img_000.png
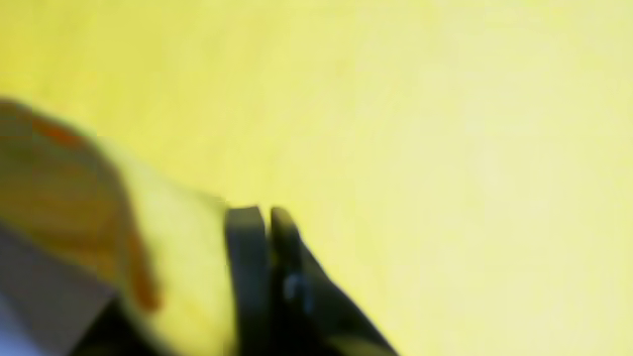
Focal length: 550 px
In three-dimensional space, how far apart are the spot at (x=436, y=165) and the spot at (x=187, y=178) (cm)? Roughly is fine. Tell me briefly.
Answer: Somewhere around 14 centimeters.
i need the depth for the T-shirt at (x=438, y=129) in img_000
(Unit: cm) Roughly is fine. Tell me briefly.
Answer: The T-shirt at (x=438, y=129) in img_000 sits about 30 centimeters away.
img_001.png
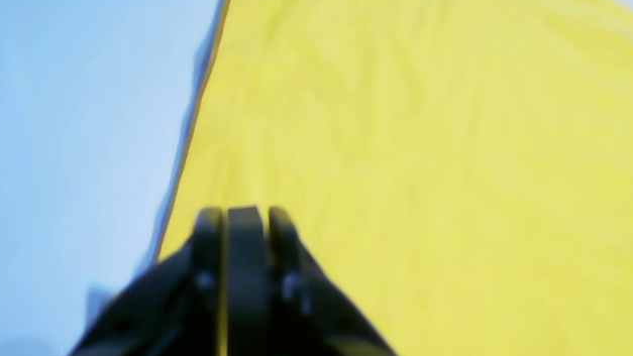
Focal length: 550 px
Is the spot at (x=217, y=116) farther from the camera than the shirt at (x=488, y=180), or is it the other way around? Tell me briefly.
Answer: I think the shirt at (x=488, y=180).
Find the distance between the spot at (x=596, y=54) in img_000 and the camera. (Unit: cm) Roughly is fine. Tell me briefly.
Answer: About 41 centimeters.
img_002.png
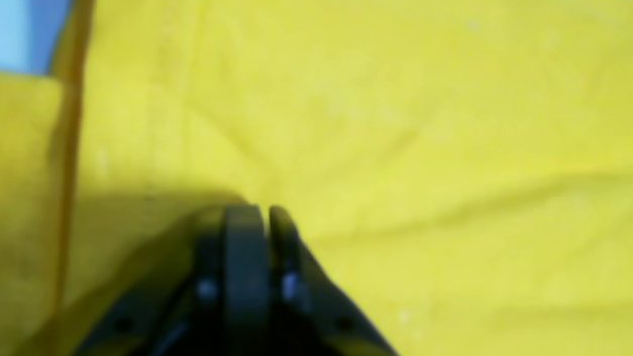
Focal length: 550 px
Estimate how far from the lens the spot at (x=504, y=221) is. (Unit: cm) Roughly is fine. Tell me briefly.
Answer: 15 centimeters.
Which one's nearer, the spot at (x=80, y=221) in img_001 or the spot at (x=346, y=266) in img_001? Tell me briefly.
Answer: The spot at (x=80, y=221) in img_001.
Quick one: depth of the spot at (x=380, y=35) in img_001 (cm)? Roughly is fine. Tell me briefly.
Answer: The depth is 29 centimeters.
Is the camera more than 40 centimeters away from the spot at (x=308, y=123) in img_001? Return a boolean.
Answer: False
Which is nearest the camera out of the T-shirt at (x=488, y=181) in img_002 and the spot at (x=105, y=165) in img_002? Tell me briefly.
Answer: The nearer one is the spot at (x=105, y=165) in img_002.
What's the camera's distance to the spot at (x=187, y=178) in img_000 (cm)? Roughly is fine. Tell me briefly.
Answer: It's 20 centimeters away.
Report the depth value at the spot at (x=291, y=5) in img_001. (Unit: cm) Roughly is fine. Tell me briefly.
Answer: The camera is 28 centimeters from the spot at (x=291, y=5) in img_001.
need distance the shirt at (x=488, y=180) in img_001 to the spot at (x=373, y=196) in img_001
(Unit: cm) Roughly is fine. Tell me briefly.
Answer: Approximately 7 centimeters.
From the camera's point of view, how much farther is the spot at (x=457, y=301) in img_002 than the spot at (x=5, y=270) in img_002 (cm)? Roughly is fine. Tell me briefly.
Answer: 4 centimeters, approximately.
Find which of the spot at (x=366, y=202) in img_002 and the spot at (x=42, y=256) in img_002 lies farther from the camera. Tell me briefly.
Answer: The spot at (x=366, y=202) in img_002 is deeper.
